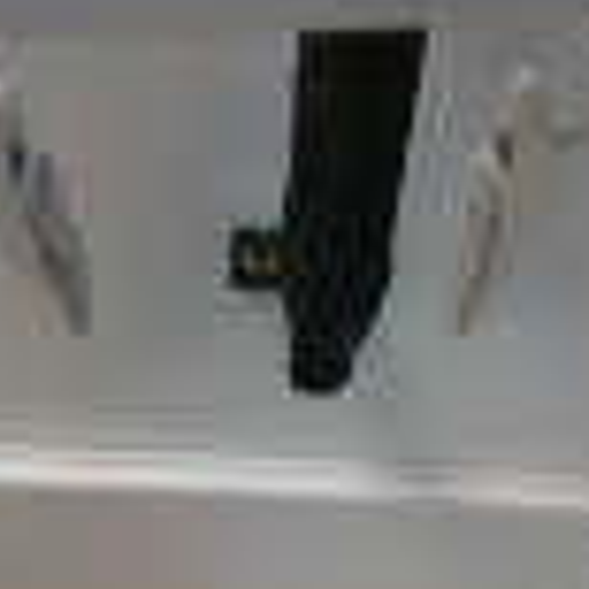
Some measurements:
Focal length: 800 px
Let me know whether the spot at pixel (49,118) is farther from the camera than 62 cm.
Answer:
no
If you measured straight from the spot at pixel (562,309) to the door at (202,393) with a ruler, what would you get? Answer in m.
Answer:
0.147 m
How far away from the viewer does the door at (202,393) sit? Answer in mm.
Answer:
335 mm
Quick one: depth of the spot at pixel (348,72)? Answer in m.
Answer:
0.176 m
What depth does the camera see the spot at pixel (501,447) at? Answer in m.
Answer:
0.352 m
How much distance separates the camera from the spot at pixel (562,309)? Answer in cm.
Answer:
30.9 cm
